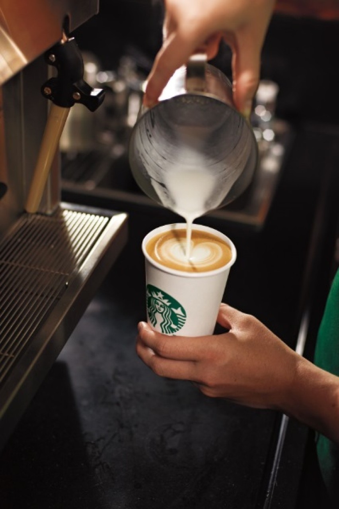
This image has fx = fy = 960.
Say the depth of the steam wand. I need it in cm. Digits only.
95.6
So how far away from us is the white paper cup in this picture (cm)? Digits only.
86.8
What's the depth to point 207,138 (cm)? Digits only.
88.7
how far away is the stainless steel milk pitcher at pixel 194,143 from the white paper cup at pixel 184,291
I need it in cm. Digits only.
13.9
Point 25,124 vs the stainless steel milk pitcher, which is nearer the lens?
stainless steel milk pitcher
What's the range from the camera to point 180,261 (cm)? Digits only.
90.8
